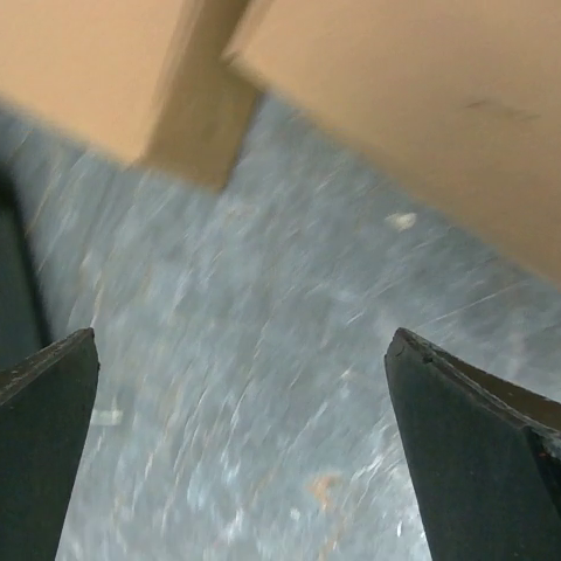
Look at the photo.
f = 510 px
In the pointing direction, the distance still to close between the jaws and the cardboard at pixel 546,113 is 4.3 cm.
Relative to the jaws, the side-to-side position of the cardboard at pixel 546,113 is 8.5 cm to the right.
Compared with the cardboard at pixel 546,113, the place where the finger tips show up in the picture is lower.
